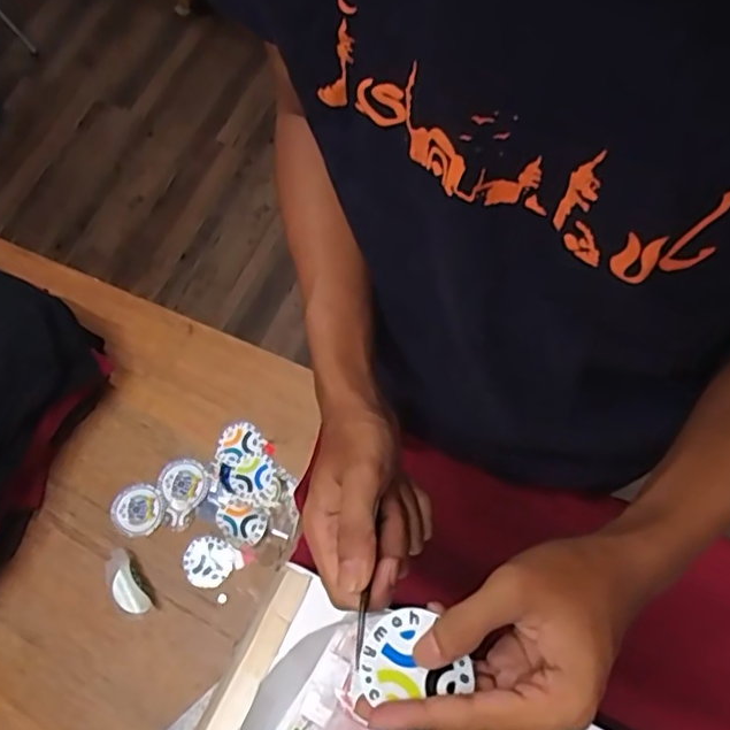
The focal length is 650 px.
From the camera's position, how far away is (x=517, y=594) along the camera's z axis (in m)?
0.32

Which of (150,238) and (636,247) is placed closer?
(636,247)

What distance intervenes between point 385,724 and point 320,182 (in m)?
0.34

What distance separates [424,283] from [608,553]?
0.598 feet

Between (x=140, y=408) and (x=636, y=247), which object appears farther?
(x=140, y=408)

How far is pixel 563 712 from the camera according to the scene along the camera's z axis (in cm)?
30.2

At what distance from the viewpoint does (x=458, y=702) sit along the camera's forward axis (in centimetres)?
30.9

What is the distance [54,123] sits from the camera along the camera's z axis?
6.773 ft

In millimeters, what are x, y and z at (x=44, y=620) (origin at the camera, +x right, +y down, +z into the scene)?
(-361, 287, 728)

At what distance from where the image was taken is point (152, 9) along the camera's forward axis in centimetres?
217.5

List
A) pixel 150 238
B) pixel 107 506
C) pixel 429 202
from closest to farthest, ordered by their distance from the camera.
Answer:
pixel 429 202
pixel 107 506
pixel 150 238

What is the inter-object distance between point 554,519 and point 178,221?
4.881ft

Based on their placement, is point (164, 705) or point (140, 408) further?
point (140, 408)

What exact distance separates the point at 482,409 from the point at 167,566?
0.43 metres

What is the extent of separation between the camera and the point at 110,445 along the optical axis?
79.2 centimetres

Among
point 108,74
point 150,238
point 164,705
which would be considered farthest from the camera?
point 108,74

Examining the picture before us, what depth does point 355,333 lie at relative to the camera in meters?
0.45

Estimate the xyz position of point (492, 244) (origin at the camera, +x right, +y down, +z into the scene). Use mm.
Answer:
(69, -66, 357)

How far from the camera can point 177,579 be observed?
727 millimetres

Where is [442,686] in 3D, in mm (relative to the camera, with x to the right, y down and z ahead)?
(38, 161, 331)

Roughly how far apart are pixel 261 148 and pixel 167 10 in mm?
729

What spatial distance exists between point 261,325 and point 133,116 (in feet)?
2.94

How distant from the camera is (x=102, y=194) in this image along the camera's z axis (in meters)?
1.93
